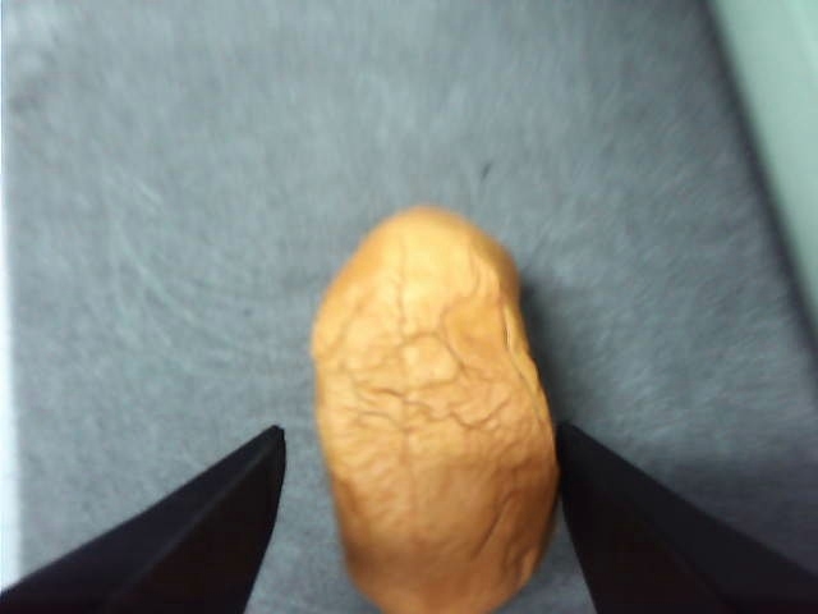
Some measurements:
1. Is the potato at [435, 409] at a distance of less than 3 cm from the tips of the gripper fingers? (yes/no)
Yes.
